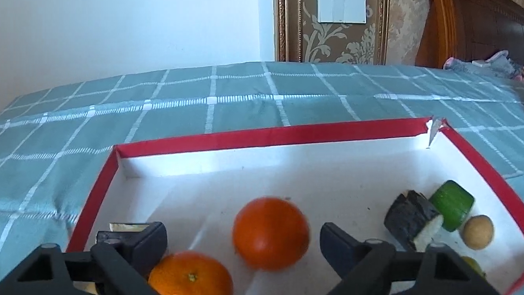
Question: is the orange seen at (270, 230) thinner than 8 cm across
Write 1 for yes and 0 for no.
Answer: 1

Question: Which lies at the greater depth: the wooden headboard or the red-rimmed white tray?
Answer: wooden headboard

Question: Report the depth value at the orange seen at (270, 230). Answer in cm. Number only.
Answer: 14

